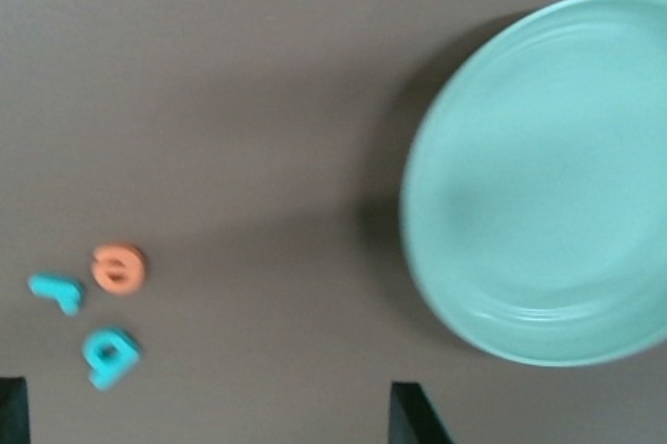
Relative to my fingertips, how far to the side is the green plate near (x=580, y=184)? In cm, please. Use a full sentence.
Taken left-right from the claw, the green plate near (x=580, y=184) is located 18.7 centimeters right.
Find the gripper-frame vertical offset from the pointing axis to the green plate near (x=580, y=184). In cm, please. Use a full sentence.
In the wrist view, the vertical jog that puts the tool tip in line with the green plate near (x=580, y=184) is 3.4 centimeters up.
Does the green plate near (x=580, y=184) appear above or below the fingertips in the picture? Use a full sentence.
The green plate near (x=580, y=184) appears above the fingertips in the picture.
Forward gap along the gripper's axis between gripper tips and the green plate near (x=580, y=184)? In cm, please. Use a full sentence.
The approach-axis offset between the TCP and the green plate near (x=580, y=184) is 16.8 centimeters.
